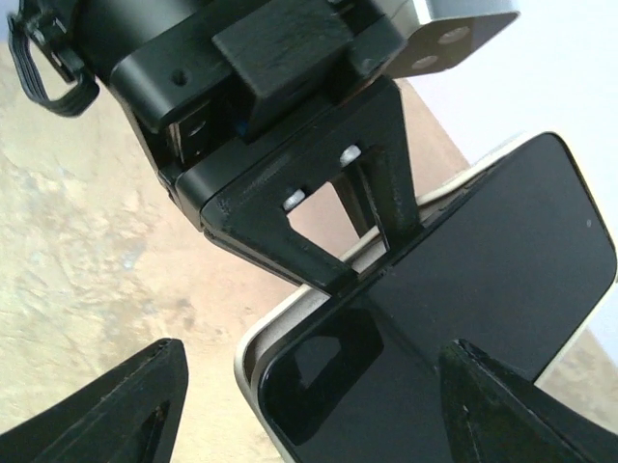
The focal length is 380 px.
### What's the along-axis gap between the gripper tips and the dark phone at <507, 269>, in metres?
0.037

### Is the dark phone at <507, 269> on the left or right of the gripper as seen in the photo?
right

